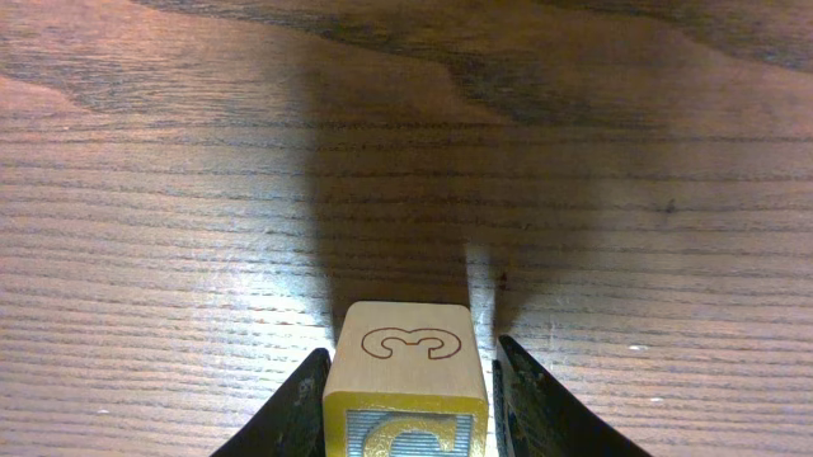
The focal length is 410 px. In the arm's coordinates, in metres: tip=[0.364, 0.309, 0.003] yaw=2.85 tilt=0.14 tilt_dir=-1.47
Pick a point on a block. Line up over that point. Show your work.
Block: pixel (404, 400)
Spot straight below the gripper: (401, 377)
Offset right in the image ≈ 0.002 m
Offset up in the image ≈ 0.011 m, after correcting for the viewing angle (in raw pixels, the point is below the landing spot)
Image right, in the arm's axes = (cos(yaw), sin(yaw)) = (cos(2.85), sin(2.85)) = (-0.958, 0.287)
Image up, in the arm's axes = (-sin(yaw), cos(yaw)) = (-0.287, -0.958)
Move = offset right × image right + offset up × image up = 0.002 × (-0.958, 0.287) + 0.011 × (-0.287, -0.958) = (-0.005, -0.010) m
New position = tip + move = (0.364, 0.309) + (-0.005, -0.010) = (0.359, 0.299) m
Length of the move = √((-0.005)² + (-0.010)²) = 0.011 m
Lined up before moving (within 0.02 m)? 0.011 < 0.02, so yes
